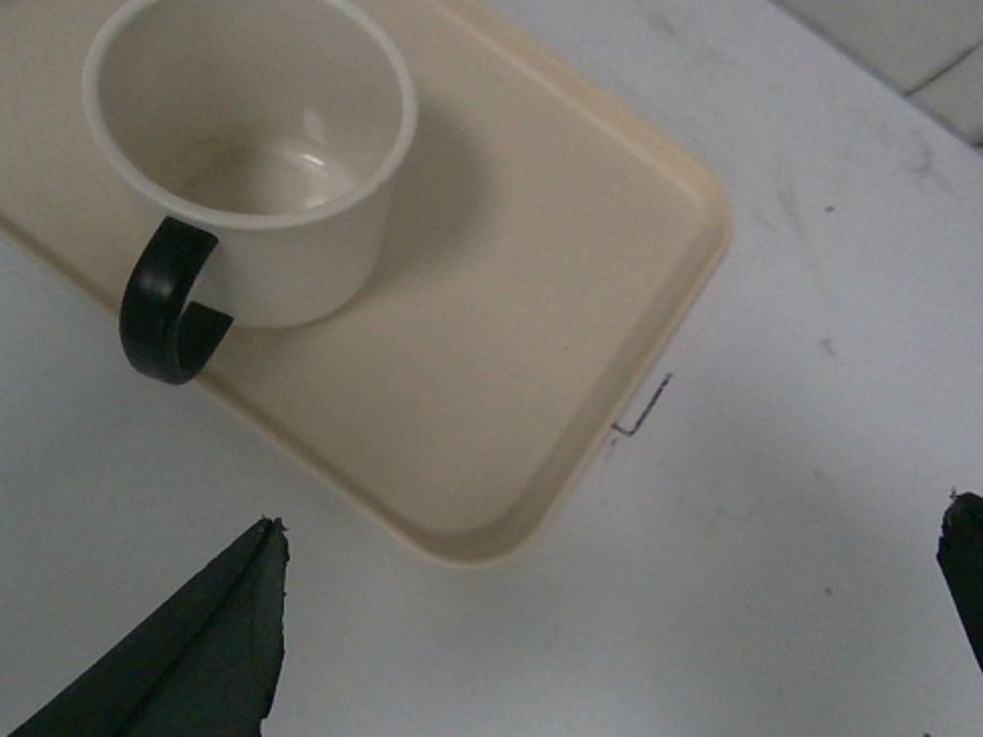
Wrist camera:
How far to go forward till I'm level with the mug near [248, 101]?

23.3 cm.

Along the gripper's forward direction, how far do the fingertips have left to the handle?

12.8 cm.

Relative to my gripper, is the handle on the left or the right?

Left.

left shift needed to align gripper with the mug?

Yes.

